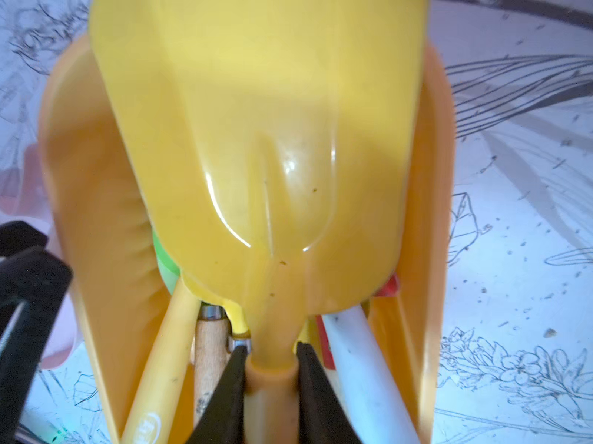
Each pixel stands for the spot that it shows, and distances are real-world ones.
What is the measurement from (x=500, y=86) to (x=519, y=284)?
104 millimetres

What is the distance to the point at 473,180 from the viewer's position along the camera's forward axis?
14.8 cm

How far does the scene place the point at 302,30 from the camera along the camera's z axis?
6.2 centimetres

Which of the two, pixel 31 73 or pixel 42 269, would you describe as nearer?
pixel 42 269

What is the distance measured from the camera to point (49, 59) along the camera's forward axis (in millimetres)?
156

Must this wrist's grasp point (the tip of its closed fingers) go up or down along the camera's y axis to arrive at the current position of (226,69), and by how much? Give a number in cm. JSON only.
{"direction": "up", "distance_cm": 8.9}

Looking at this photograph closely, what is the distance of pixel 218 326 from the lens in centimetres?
14.6

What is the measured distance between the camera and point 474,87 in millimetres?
137

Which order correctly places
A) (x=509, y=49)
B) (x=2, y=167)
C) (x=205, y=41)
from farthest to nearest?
(x=2, y=167), (x=509, y=49), (x=205, y=41)

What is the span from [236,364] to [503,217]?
0.520 feet

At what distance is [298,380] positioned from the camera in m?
0.078

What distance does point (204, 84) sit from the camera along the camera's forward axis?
0.071 meters

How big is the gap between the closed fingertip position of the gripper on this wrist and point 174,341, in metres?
0.074

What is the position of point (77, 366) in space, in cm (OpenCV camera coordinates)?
(-21.1, 13.0, 22.2)

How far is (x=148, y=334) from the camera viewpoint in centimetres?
14.6

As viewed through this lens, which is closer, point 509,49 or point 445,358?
point 509,49

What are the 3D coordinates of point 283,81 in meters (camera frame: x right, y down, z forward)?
(-0.004, -0.036, 0.068)

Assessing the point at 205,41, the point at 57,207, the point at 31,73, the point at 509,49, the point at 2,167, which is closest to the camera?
the point at 205,41

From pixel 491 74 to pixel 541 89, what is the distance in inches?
0.95

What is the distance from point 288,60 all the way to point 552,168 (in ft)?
0.511

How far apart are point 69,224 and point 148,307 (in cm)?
6.4

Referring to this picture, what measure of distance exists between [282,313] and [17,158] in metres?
0.249

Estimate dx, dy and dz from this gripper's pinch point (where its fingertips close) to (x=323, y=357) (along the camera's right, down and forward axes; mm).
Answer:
(21, 12, 27)

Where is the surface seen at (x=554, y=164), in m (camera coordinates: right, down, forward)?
(0.132, -0.028, 0.143)

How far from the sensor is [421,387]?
0.109m

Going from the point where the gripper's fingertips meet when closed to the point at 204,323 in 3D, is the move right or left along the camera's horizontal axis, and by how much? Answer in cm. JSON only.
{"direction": "left", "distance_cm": 4.7}

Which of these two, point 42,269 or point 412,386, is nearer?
point 42,269
